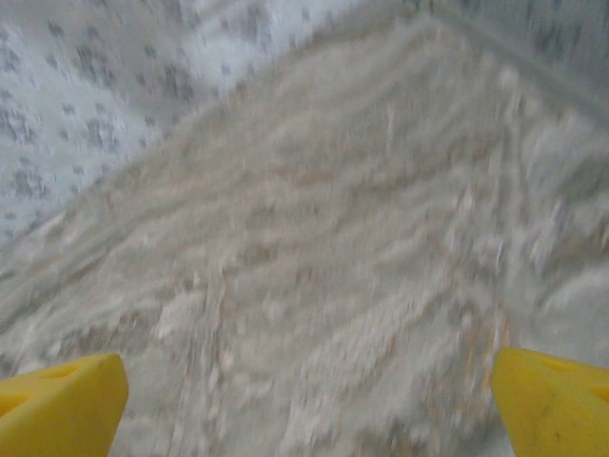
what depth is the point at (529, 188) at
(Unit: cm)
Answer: I'd estimate 25.4 centimeters.
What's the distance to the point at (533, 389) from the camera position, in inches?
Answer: 3.1 inches from the camera.
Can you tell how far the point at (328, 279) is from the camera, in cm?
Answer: Close to 28.1 centimeters.
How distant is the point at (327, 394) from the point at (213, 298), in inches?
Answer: I get 5.0 inches.
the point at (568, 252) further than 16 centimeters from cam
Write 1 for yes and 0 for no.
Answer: 1
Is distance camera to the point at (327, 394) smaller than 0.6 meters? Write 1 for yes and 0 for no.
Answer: 1
